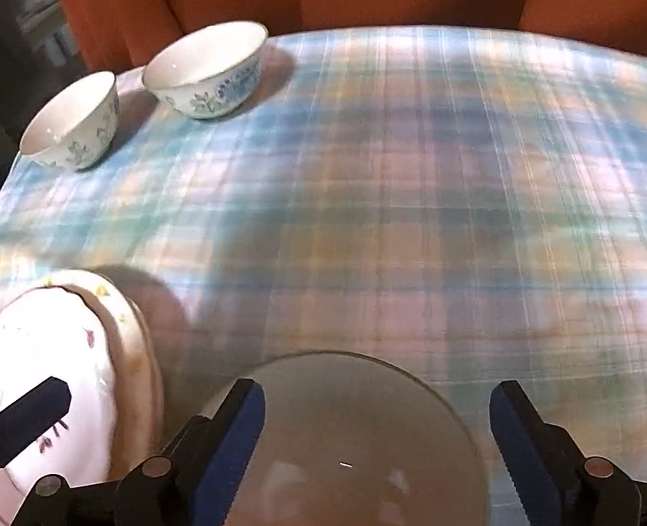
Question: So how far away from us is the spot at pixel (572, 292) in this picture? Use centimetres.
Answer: Its depth is about 22.6 cm.

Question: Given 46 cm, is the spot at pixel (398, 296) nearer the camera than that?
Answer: yes

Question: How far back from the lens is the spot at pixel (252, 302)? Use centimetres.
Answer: 25.9 cm from the camera.

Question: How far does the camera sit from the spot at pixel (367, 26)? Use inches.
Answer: Approximately 17.0 in.

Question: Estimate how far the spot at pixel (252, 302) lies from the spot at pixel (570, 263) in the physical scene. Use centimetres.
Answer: Roughly 21.6 cm in a straight line.

